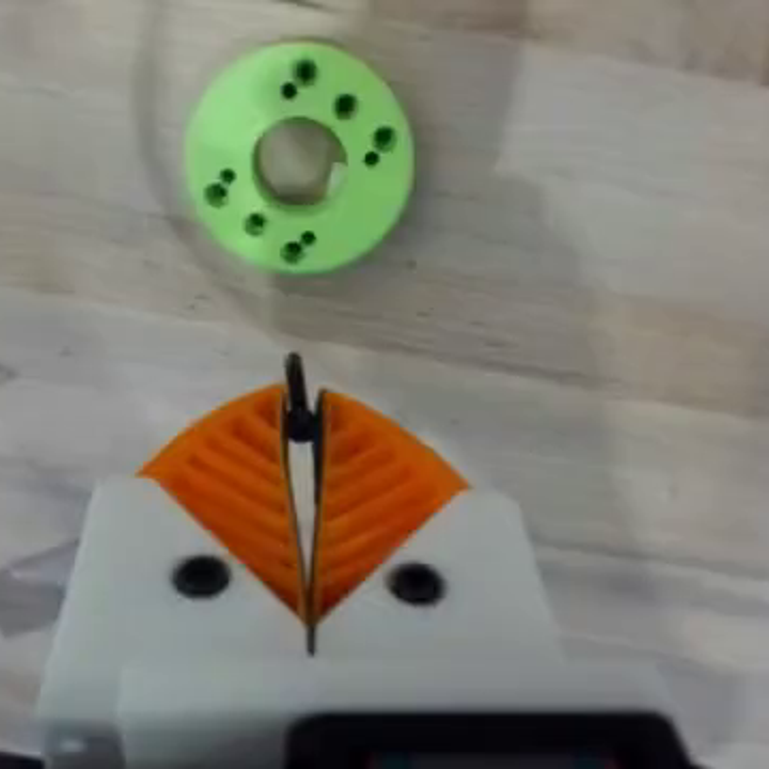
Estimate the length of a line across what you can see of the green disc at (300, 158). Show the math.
Actual size ≈ 8.8 cm
Endpoints: (186, 158), (413, 158)
Size in pixels = 413 - 186 = 227 px
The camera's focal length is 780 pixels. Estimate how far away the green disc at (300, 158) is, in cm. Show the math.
Distance from the camera = focal length · actual size / size in pixels = 780 · 8.8 / 227 = 30.2 cm
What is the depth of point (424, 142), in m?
0.318
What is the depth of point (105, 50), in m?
0.306
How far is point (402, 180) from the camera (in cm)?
30.5
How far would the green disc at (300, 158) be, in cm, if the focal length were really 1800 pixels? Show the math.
Distance from the camera = focal length · actual size / size in pixels = 1800 · 8.8 / 227 = 69.8 cm
